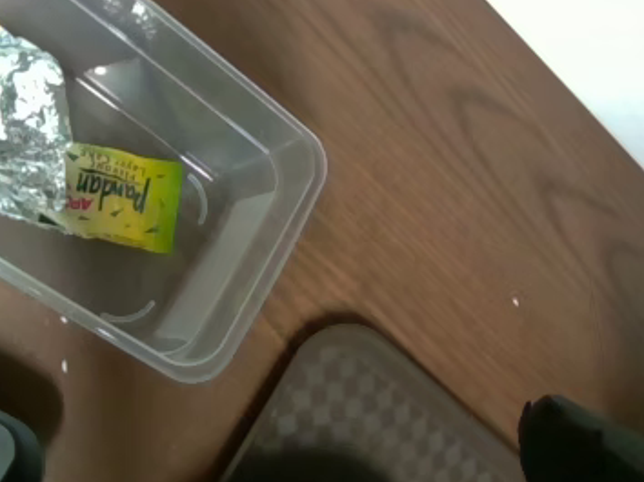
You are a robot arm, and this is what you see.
1. If the camera had to face the silver wrapper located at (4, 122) squarely, which way would it rotate, right or left?
left
2. In an image editor, if I drag the gripper horizontally until it overlaps the silver wrapper, which direction, left or right, do I drag?
left
